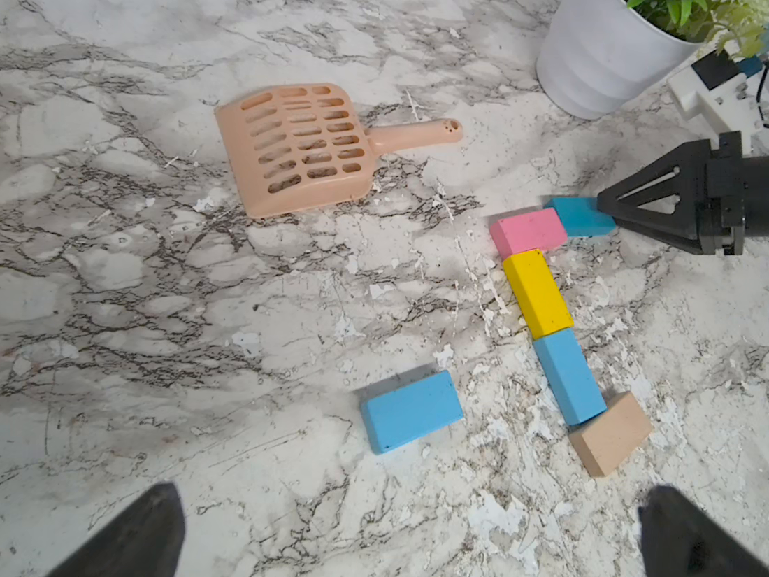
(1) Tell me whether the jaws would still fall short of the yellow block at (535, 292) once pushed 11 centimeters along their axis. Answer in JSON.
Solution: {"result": true}
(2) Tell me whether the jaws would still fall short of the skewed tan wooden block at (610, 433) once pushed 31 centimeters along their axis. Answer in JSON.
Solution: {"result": false}
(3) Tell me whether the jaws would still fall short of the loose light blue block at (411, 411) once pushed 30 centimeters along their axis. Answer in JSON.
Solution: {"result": false}
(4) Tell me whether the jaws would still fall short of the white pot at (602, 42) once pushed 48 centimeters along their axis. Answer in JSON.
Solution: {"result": false}
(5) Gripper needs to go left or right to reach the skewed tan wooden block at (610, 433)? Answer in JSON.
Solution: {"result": "right"}
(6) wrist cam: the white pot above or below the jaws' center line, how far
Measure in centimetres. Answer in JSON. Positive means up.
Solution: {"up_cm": 4.5}
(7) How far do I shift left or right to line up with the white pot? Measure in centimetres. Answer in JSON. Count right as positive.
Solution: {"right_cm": 16.8}
